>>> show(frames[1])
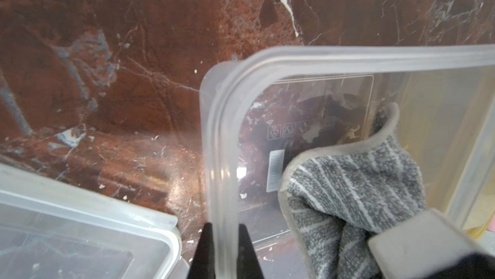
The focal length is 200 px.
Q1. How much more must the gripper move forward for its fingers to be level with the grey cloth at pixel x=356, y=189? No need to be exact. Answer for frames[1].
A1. For the fingertips to be even with the grey cloth at pixel x=356, y=189, the arm must advance 0.04 m.

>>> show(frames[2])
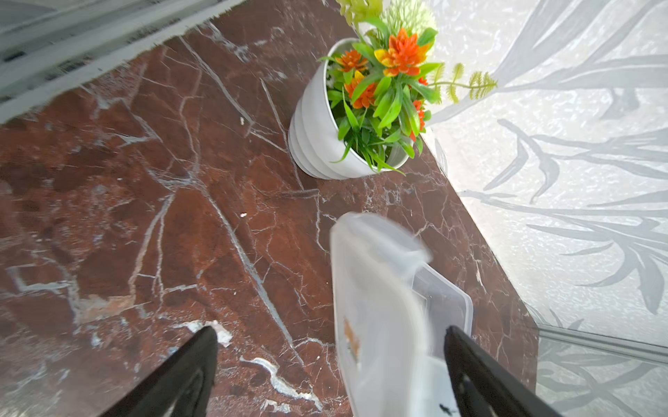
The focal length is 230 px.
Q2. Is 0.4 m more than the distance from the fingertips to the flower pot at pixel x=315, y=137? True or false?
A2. true

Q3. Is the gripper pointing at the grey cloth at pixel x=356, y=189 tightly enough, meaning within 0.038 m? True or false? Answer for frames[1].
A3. false

